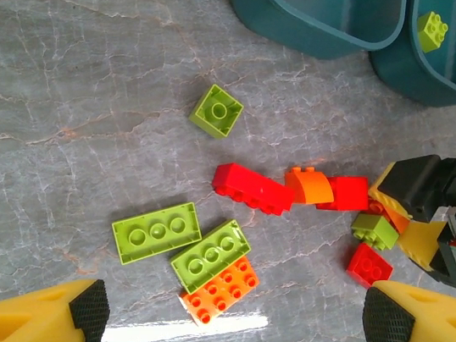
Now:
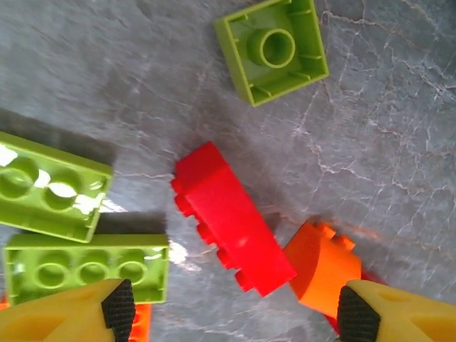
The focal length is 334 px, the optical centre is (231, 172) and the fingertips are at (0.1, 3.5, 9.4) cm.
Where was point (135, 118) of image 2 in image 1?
[183, 176]
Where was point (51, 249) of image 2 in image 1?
[188, 253]
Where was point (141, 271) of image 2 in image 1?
[230, 243]
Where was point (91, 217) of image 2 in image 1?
[196, 226]
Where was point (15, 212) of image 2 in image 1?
[165, 245]
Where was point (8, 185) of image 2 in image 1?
[156, 235]
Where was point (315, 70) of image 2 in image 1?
[238, 108]
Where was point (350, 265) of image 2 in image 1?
[319, 177]
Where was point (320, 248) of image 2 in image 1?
[298, 178]
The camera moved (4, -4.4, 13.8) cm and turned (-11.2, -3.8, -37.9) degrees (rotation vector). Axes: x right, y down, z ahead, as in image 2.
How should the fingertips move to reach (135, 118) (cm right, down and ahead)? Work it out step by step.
Match in image 1: (183, 176)
Lens distortion: small
With the camera's turn undone = (183, 176) rotated by (11.2, 3.8, 37.9) degrees = (232, 91)
Shift in x = 232 - 135 = 97 px
Pixels from centre = 232 - 231 = 1 px
Depth = (focal length * move right - pixels from centre * move ahead) / shift = (334 * 4 - 1 * 13.8) / 97 = (1336 - 13.8) / 97 = 1322.2 / 97 = 13.6 cm
Right of the camera = (x - centre x) * depth / focal length = (135 - 231) * 13.6 / 334 = -3.9 cm
Down from the camera = (y - centre y) * depth / focal length = (118 - 172) * 13.6 / 334 = -2.2 cm
From the fingertips = (right, down, depth) - fingertips = (-3.9, -2.2, 13.6) - (0.1, 3.5, 9.4) = (-4.0, -5.7, 4.2) cm
Between the fingers? no
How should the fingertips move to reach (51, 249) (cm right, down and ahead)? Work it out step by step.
Match in image 1: (188, 253)
Lens distortion: small
With the camera's turn undone = (188, 253) rotated by (11.2, 3.8, 37.9) degrees = (191, 155)
Shift in x = 191 - 51 = 140 px
Pixels from centre = 191 - 231 = -40 px
Depth = (focal length * move right - pixels from centre * move ahead) / shift = (334 * 4 - (-40) * 13.8) / 140 = (1336 - (-552)) / 140 = 1888 / 140 = 13.5 cm
Right of the camera = (x - centre x) * depth / focal length = (51 - 231) * 13.5 / 334 = -7.3 cm
Down from the camera = (y - centre y) * depth / focal length = (249 - 172) * 13.5 / 334 = 3.1 cm
From the fingertips = (right, down, depth) - fingertips = (-7.3, 3.1, 13.5) - (0.1, 3.5, 9.4) = (-7.4, -0.4, 4.1) cm
Between the fingers? no
